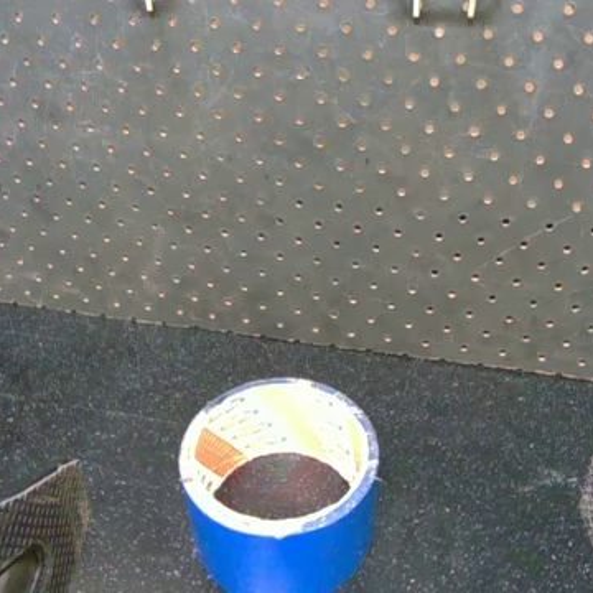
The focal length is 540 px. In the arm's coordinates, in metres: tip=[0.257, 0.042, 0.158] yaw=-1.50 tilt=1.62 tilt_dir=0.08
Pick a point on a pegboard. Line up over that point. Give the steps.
Pegboard: at (539, 188)
Spot straight below the gripper: below the picture
Error right in the picture ≈ 0.098 m
Error up in the picture ≈ 0.235 m
Picture right, in the arm's axes = (cos(yaw), sin(yaw)) = (cos(-1.50), sin(-1.50)) = (0.071, -0.997)
Picture up, in the arm's axes = (-sin(yaw), cos(yaw)) = (0.997, 0.071)
Move = error right × picture right + error up × picture up = 0.098 × (0.071, -0.997) + 0.235 × (0.997, 0.071) = (0.241, -0.081) m
New position = tip + move = (0.257, 0.042) + (0.241, -0.081) = (0.498, -0.039) m
Distance to move = √(0.241² + (-0.081)²) = 0.254 m
Lined up before moving (within 0.02 m)? 0.254 ≥ 0.02, so no
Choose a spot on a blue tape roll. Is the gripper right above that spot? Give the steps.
Blue tape roll: at (300, 559)
Spot straight below the gripper: below the picture
Error right in the picture ≈ -0.016 m
Error up in the picture ≈ 0.052 m
Picture right, in the arm's axes = (cos(yaw), sin(yaw)) = (cos(-1.50), sin(-1.50)) = (0.071, -0.997)
Picture up, in the arm's axes = (-sin(yaw), cos(yaw)) = (0.997, 0.071)
Move = error right × picture right + error up × picture up = -0.016 × (0.071, -0.997) + 0.052 × (0.997, 0.071) = (0.051, 0.020) m
New position = tip + move = (0.257, 0.042) + (0.051, 0.020) = (0.308, 0.062) m
Distance to move = √(0.051² + 0.020²) = 0.055 m
Lined up (within 0.02 m)? 0.055 ≥ 0.02, so no
